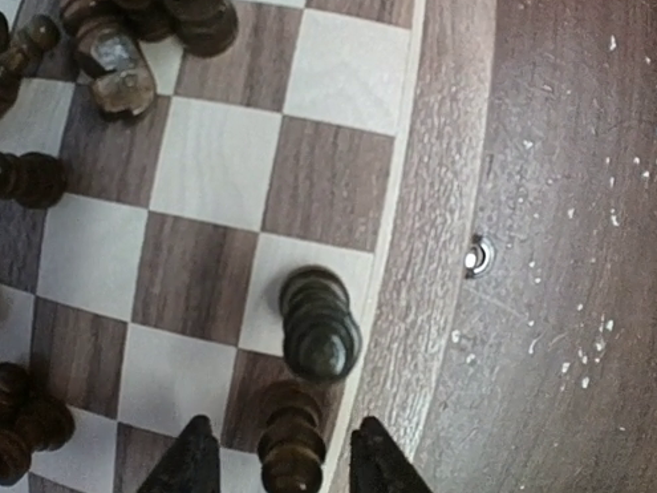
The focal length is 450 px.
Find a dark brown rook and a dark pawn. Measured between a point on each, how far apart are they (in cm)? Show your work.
Dark brown rook: pixel (292, 451), depth ~ 7.8 cm
Dark pawn: pixel (323, 342), depth ~ 6.5 cm
Difference in the image plane ~ 2.7 cm
Depth difference = 7.8 - 6.5 = 1.3 cm
Straight-line distance = sqrt(difference in the image plane**2 + depth difference**2) = sqrt(2.7**2 + 1.3**2) = 3.0 cm
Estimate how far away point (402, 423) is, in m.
0.11
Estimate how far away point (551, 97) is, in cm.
13.5
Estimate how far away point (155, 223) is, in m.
0.11
